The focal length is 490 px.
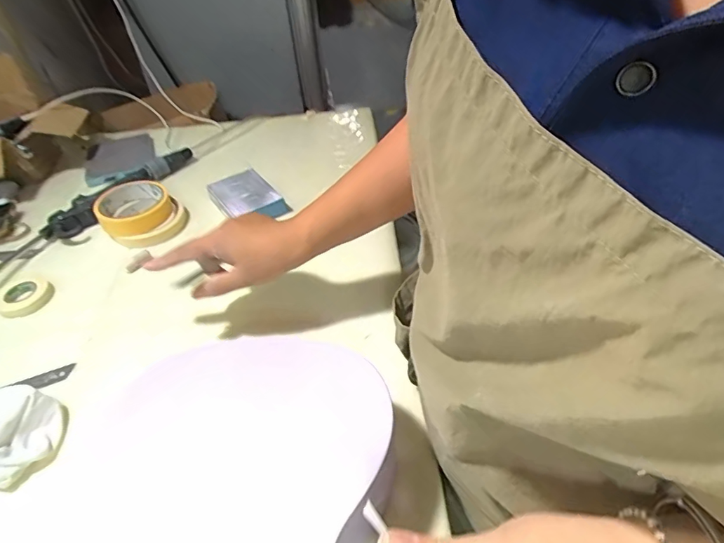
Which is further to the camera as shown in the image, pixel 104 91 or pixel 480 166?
pixel 104 91

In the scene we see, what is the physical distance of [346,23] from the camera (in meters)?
2.587

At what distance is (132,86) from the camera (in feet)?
3.523

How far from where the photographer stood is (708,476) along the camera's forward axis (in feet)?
0.471

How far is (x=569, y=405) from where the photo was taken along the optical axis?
6.75 inches

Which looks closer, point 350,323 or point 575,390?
point 575,390

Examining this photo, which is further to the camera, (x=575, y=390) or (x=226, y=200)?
(x=226, y=200)

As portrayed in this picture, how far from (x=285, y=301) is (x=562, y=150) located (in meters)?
0.416

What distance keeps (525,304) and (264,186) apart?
1.740 feet

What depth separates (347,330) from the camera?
0.496 meters

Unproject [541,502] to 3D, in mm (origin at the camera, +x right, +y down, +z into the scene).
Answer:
(95, 122, 261)

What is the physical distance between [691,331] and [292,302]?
0.435 metres

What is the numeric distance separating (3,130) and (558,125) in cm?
81.3

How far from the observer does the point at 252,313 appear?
20.52 inches

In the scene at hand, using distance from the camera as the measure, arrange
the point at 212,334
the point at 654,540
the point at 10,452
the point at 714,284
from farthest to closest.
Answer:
the point at 212,334, the point at 10,452, the point at 654,540, the point at 714,284

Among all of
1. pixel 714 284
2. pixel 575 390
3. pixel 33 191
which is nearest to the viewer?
pixel 714 284

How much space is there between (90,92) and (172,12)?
0.208m

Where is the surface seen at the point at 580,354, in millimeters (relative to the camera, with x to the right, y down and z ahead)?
(74, 28, 167)

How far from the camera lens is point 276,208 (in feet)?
2.070

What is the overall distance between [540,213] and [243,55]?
1.164 meters

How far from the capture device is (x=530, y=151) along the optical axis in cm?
15.9

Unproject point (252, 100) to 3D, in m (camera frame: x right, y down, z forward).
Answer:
(-0.278, -0.435, 1.255)

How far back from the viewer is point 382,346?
0.476 meters
